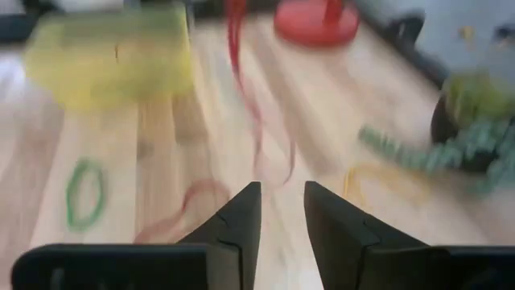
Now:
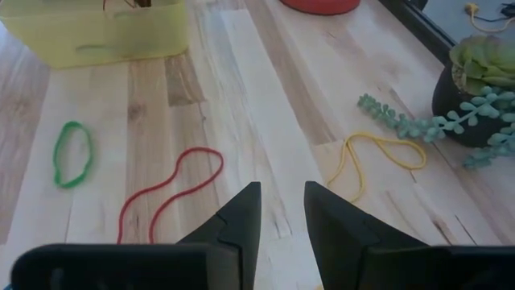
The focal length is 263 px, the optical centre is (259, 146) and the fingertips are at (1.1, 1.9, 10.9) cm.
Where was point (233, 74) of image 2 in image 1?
[237, 110]
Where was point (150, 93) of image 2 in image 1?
[158, 130]
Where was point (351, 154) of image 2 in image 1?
[354, 184]
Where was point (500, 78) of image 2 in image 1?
[493, 107]
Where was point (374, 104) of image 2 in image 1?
[375, 135]
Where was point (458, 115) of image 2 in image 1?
[456, 141]
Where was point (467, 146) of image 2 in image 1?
[469, 177]
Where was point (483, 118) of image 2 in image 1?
[480, 145]
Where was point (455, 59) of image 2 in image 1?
[448, 90]
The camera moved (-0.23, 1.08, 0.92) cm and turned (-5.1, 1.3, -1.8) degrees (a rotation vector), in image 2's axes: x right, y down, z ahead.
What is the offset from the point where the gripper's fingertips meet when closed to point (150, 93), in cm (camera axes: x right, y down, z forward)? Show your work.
Match in image 1: (158, 130)
Lens distortion: small, but the point shifts too little to triangulate reliably
Estimated depth ≈ 29.7 cm
Right of the camera = (x − centre x) × depth ÷ focal length = (150 − 259) × 29.7 ÷ 263 = -12.3 cm
Down from the camera = (y − centre y) × depth ÷ focal length = (93 − 146) × 29.7 ÷ 263 = -6.0 cm
From the fingertips = (right, down, depth) − fingertips = (-12.3, -6.0, 29.7) − (1.1, 1.9, 10.9) = (-13.4, -7.9, 18.8) cm
Would the fingertips close on that exact spot? no
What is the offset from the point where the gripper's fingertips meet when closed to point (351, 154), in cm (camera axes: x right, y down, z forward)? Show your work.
Match in image 1: (354, 184)
Lens distortion: small
With the camera's turn undone = (354, 184) rotated by (5.1, -1.3, 1.8) degrees = (346, 163)
Parallax in y = 163 − 154 = 9 px, too small to triangulate
Estimated depth ≈ 26.0 cm
Right of the camera = (x − centre x) × depth ÷ focal length = (351 − 259) × 26.0 ÷ 263 = 9.1 cm
Down from the camera = (y − centre y) × depth ÷ focal length = (154 − 146) × 26.0 ÷ 263 = 0.8 cm
From the fingertips = (right, down, depth) − fingertips = (9.1, 0.8, 26.0) − (1.1, 1.9, 10.9) = (8.0, -1.1, 15.1) cm
Would the fingertips close on that exact spot? no
